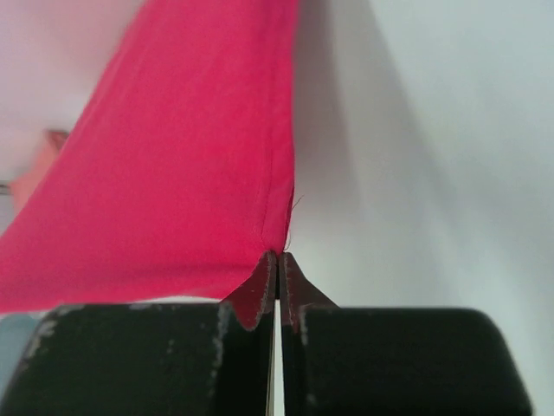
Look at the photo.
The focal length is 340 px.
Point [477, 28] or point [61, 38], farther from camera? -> point [61, 38]
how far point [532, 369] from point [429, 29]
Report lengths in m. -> 0.308 meters
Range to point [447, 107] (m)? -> 0.308 meters
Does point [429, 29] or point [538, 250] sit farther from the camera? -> point [429, 29]
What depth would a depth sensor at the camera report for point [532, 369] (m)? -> 0.263 meters
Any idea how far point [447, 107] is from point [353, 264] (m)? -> 0.176 meters
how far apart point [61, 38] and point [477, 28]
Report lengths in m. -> 0.552 meters
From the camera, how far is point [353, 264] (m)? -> 0.352 meters
